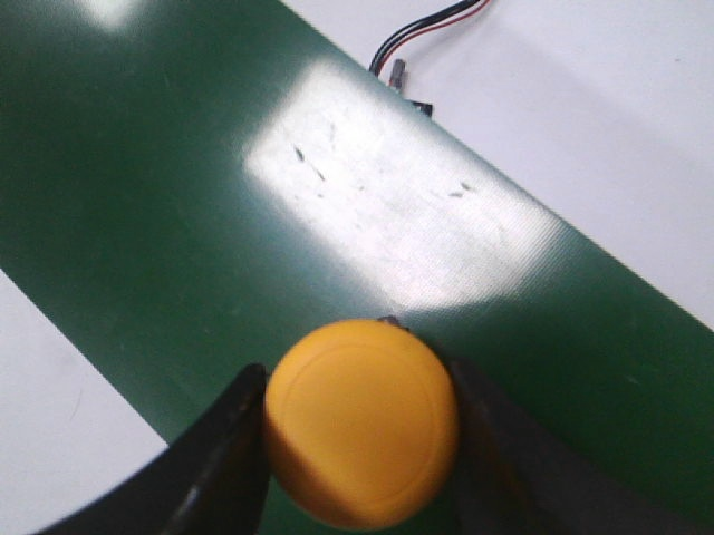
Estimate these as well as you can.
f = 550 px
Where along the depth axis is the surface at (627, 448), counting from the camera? Close to 0.170 m.
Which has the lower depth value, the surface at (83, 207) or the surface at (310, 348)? The closer one is the surface at (310, 348).
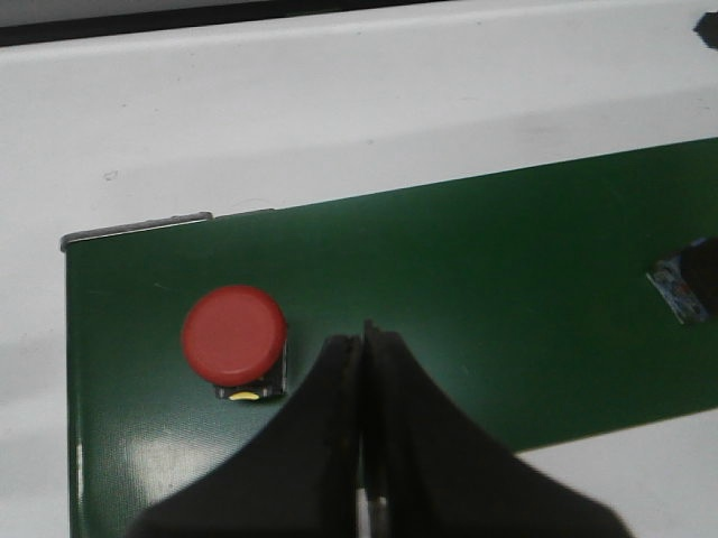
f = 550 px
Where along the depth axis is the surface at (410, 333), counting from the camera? Close to 0.282 m.
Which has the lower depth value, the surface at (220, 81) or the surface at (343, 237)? The closer one is the surface at (343, 237).
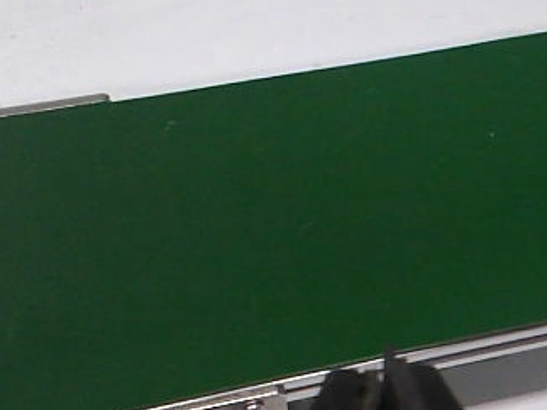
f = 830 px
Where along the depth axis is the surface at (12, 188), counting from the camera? Close to 0.363 m.
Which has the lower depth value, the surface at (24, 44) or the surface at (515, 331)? The closer one is the surface at (515, 331).
